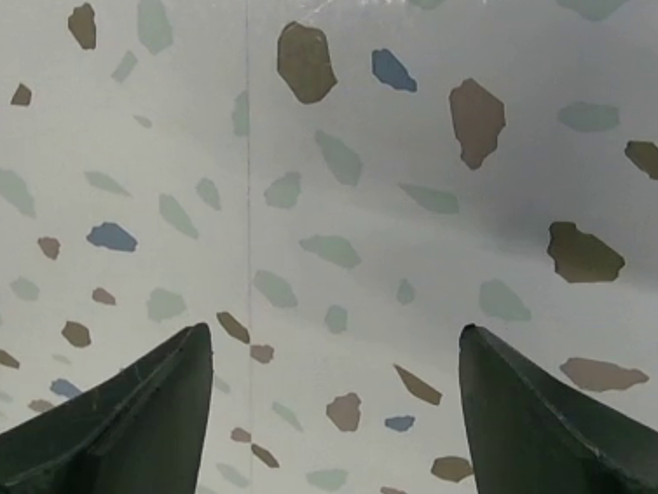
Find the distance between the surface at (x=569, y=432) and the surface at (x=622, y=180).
76 mm
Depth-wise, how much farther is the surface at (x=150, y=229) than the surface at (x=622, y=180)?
65 mm
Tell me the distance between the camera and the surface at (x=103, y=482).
80 mm
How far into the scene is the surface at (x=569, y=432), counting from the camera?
85 mm
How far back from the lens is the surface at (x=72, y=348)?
267 mm
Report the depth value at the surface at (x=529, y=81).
139 mm
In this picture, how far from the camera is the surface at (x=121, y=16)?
167 mm
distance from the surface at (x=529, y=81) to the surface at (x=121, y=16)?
98 mm
